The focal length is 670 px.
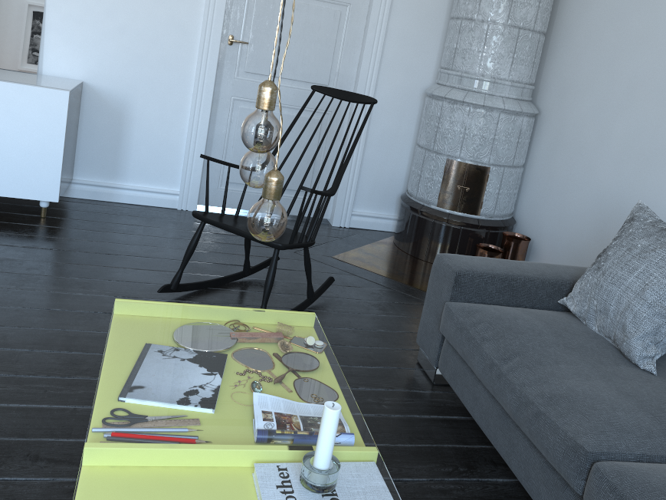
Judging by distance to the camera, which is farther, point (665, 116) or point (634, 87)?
point (634, 87)

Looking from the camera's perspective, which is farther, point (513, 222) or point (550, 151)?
point (513, 222)

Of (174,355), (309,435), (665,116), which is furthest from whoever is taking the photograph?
(309,435)

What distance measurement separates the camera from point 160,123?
421 cm

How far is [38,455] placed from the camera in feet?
6.32

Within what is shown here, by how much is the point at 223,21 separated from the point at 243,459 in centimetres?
785

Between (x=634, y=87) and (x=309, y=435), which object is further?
(x=309, y=435)

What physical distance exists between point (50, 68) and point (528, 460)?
3418 mm

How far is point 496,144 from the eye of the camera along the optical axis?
401 cm

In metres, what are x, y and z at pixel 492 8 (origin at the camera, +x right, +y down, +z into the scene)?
(0.94, -1.42, 3.83)

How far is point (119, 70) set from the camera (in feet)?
13.3

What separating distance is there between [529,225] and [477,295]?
5.82ft

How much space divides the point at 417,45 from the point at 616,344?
2705mm

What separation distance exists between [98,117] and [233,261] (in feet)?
4.40

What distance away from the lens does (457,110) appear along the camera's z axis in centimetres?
400

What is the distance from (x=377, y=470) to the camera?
1118 centimetres

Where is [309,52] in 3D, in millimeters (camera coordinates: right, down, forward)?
(-157, -1290, 4317)

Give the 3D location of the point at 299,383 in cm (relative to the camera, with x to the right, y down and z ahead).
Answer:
(-53, 209, 1097)

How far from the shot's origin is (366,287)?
11.9ft

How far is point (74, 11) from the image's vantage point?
389 centimetres

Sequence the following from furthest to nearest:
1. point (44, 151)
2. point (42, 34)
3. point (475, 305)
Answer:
1. point (42, 34)
2. point (44, 151)
3. point (475, 305)

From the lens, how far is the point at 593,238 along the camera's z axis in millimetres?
3604

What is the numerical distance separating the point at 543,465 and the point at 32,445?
4.66ft
